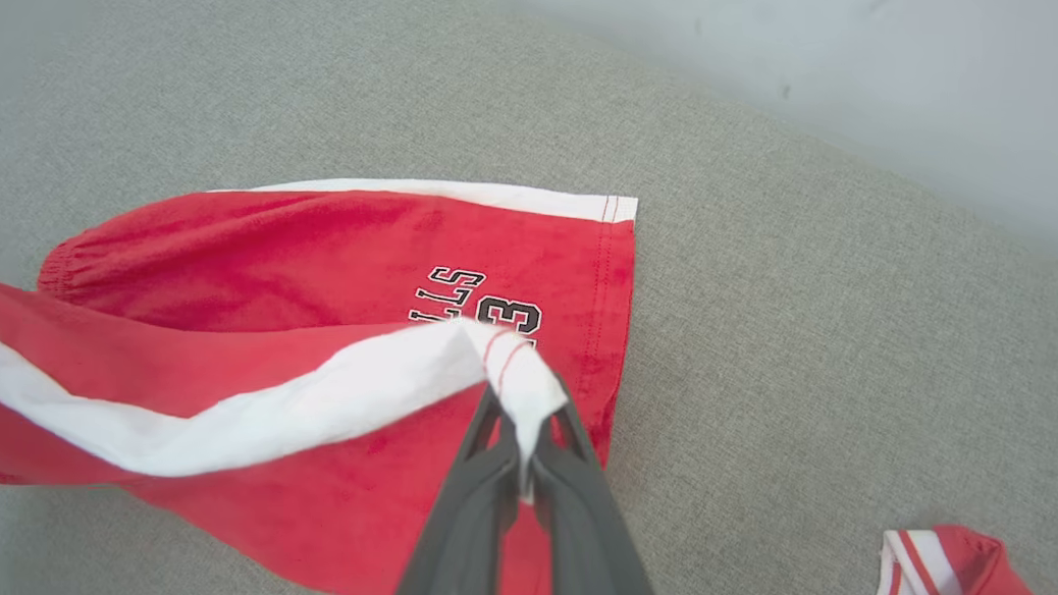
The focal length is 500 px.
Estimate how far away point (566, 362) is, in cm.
23.2
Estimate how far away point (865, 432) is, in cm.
22.0
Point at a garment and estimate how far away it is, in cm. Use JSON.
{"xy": [356, 267], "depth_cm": 25.3}
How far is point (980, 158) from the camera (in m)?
0.356
